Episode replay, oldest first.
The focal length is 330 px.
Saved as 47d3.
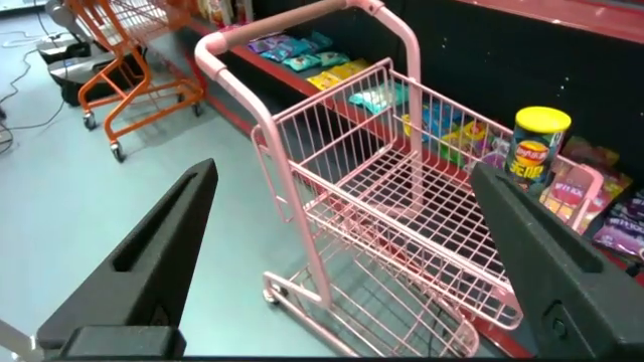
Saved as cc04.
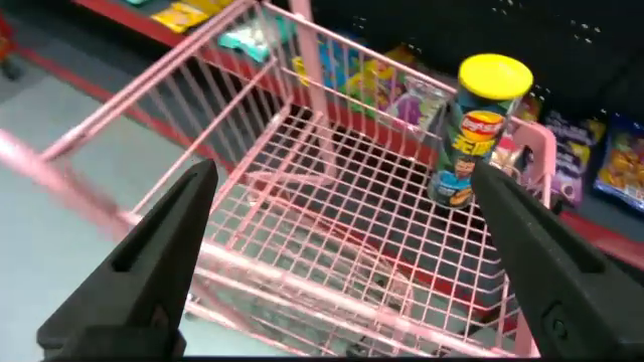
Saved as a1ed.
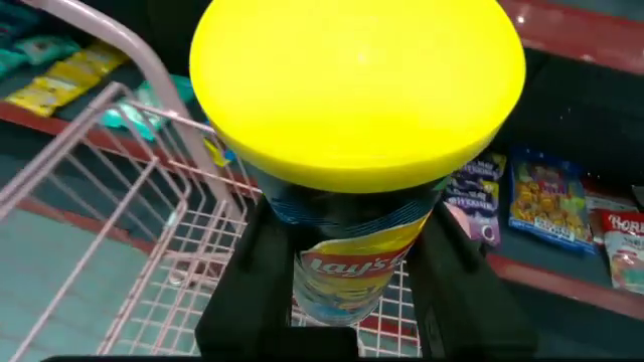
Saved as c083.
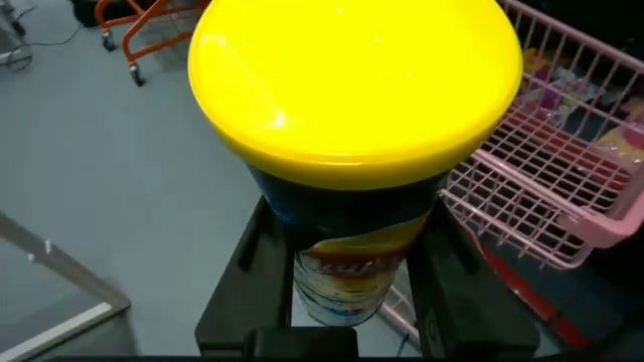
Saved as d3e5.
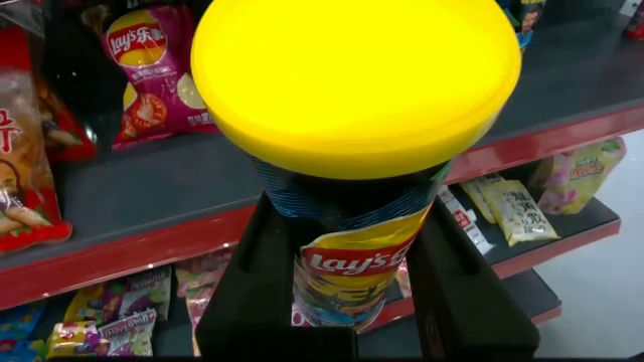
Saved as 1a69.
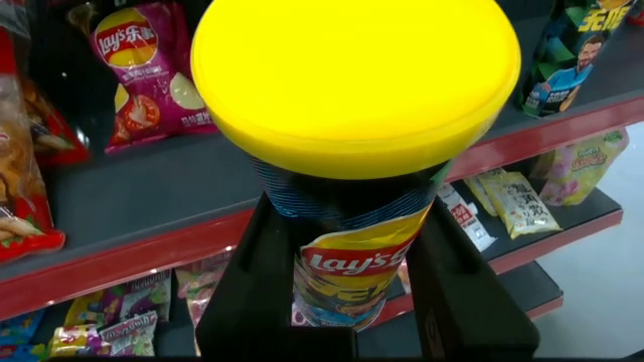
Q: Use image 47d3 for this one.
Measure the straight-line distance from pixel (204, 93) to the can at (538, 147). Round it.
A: 2.0 m.
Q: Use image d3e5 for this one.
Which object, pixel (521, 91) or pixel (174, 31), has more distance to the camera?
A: Pixel (521, 91).
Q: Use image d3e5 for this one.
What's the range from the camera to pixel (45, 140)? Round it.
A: 0.4 m.
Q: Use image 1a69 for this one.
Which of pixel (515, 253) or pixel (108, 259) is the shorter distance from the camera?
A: Pixel (108, 259).
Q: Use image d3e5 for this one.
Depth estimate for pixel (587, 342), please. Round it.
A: 1.2 m.
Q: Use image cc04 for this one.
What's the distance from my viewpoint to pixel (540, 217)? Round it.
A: 0.1 m.
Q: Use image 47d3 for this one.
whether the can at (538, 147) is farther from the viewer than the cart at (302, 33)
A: No.
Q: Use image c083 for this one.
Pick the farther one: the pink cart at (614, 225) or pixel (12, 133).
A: Pixel (12, 133).
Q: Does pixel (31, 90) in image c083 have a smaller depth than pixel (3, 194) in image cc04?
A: No.
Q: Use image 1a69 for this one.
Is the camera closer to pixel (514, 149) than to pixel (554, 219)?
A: Yes.
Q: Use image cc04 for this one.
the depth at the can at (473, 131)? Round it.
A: 0.4 m.
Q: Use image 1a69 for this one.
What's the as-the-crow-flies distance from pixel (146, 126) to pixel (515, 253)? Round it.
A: 0.8 m.
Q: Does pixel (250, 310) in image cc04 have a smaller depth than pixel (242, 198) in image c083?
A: Yes.
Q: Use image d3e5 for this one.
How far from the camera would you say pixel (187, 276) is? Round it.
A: 0.7 m.
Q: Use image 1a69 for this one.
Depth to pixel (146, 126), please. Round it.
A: 0.4 m.
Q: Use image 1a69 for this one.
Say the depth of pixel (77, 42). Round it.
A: 0.5 m.
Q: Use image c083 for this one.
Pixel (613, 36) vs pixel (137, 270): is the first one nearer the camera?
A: Yes.
